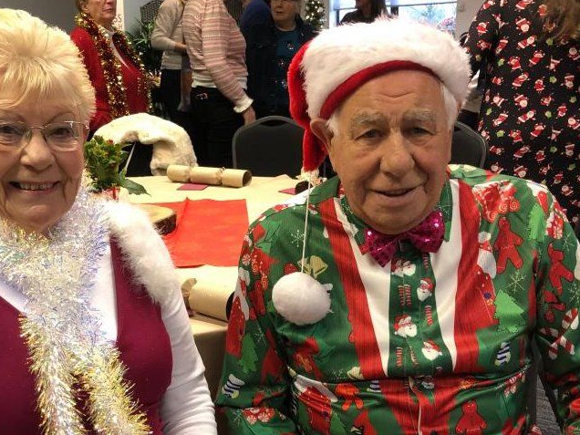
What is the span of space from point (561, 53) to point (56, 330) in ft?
7.85

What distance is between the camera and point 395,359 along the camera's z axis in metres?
1.22

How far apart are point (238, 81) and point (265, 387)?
2947 millimetres

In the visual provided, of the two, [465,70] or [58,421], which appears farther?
[465,70]

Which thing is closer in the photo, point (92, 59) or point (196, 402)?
point (196, 402)

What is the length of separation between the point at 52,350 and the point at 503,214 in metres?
0.88

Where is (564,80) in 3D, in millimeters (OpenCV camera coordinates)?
(1126, -563, 2777)

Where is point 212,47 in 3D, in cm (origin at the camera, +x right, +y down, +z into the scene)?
(-46, -100, 387)

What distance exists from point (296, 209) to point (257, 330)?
0.25 metres

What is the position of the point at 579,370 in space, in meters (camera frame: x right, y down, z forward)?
(0.55, 0.29, 1.30)

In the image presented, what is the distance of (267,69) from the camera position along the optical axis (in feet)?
14.6

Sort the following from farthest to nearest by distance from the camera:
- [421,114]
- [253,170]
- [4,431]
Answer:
[253,170] → [421,114] → [4,431]

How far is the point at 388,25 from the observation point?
1.22 m

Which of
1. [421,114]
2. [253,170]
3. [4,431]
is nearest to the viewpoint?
[4,431]

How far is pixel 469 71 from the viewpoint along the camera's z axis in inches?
50.4

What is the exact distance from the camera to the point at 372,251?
1.26 meters

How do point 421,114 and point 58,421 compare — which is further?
point 421,114

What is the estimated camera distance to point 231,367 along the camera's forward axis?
1.31 m

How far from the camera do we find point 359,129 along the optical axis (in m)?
1.21

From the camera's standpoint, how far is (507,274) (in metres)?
1.28

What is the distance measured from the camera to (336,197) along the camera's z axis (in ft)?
4.38

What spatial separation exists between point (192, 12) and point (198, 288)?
108 inches

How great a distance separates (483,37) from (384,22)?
5.80ft
